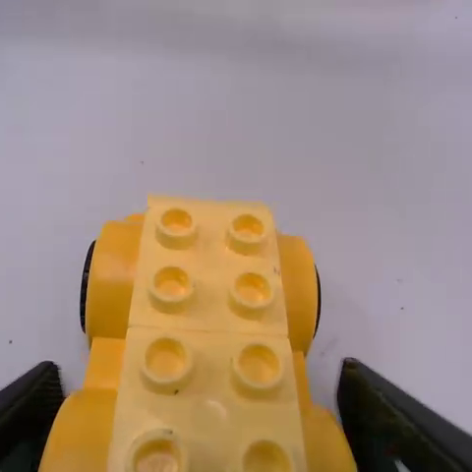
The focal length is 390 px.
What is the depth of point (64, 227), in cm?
13.8
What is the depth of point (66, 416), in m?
0.069
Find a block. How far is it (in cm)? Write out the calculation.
Pixel: (206, 403)
Edges: (117, 399), (297, 399)
Size in pixels = 297 - 117 = 180 px
True size ≈ 3.1 cm
Distance from the camera = focal length * true size / size in pixels = 390 * 3.1 / 180 = 6.7 cm
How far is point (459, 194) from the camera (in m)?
0.171
